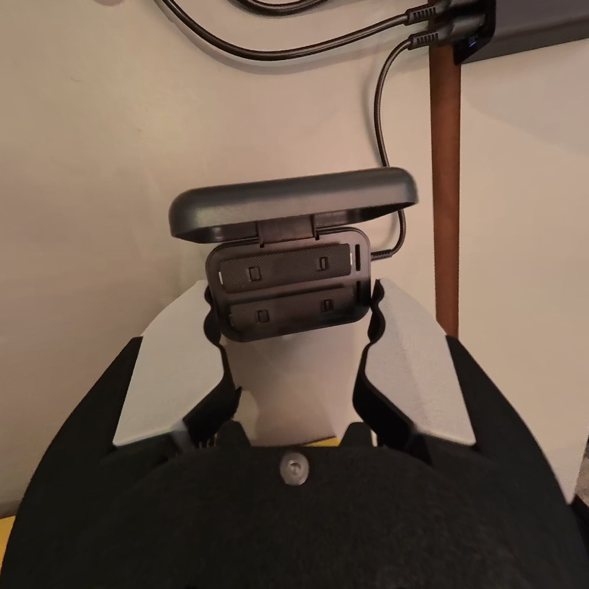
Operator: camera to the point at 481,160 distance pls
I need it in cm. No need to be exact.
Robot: About 16 centimetres.
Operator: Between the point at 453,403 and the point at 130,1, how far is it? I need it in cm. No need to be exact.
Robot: roughly 21 centimetres
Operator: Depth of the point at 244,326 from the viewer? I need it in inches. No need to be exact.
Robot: It's about 4 inches away.
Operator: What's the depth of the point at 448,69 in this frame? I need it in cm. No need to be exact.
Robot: Around 14 centimetres.
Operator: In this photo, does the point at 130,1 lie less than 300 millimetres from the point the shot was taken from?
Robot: yes
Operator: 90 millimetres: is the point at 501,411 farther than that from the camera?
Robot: no
